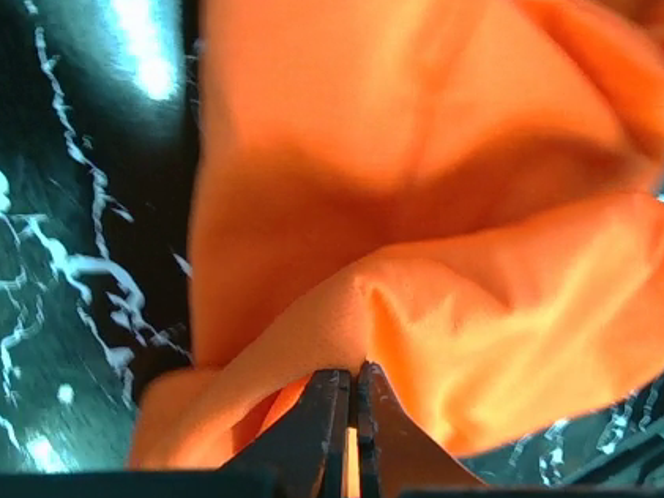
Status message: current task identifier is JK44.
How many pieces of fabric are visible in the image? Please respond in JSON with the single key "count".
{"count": 1}
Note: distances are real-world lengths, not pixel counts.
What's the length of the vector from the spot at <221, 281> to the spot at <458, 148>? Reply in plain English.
8.7cm
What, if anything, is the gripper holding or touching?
An orange cloth
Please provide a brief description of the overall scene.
A bright orange cloth lies in loose folds across a dark, glossy surface with white, marble-like veining. The dark jaws of a gripper are visible at the lower edge of the view, and bright light reflects off the surface on the left.
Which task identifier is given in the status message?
JK44
